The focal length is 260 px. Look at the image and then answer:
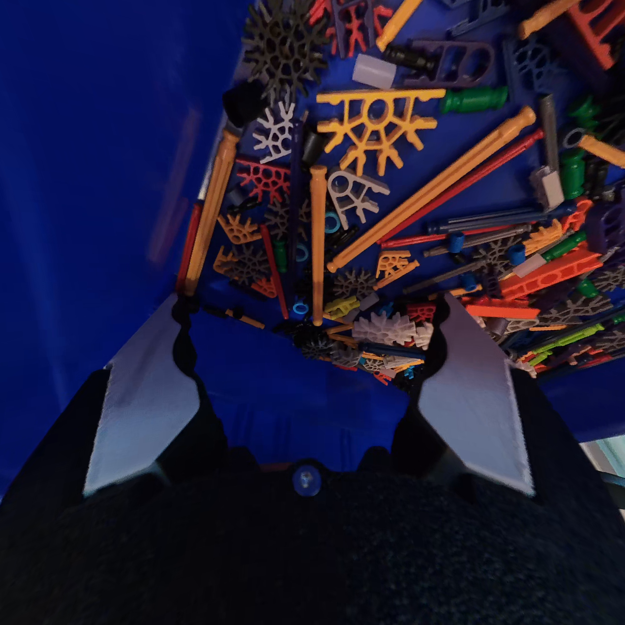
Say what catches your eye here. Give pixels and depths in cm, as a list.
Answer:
- blue bin (101,202): 6.6 cm

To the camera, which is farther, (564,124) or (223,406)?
(223,406)

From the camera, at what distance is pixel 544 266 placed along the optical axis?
122 millimetres

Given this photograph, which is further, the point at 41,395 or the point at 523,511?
the point at 41,395

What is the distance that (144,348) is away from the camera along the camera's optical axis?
0.293 ft

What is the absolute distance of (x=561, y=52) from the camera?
7.3cm

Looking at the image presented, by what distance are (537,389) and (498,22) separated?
0.10 meters

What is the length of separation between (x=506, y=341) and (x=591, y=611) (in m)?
0.15

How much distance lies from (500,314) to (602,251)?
0.147ft

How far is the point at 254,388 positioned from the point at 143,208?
0.10 m

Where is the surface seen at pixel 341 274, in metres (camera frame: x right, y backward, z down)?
(0.015, -0.132, -0.019)

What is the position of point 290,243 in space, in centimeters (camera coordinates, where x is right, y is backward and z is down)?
(-1.0, -11.3, -3.0)

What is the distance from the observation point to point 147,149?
7.0 centimetres

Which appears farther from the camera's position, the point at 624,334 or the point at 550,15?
the point at 624,334

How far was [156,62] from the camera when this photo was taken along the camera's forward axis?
0.06 m

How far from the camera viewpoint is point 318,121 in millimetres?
86

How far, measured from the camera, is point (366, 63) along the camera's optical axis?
0.07 metres

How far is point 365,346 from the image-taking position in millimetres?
159
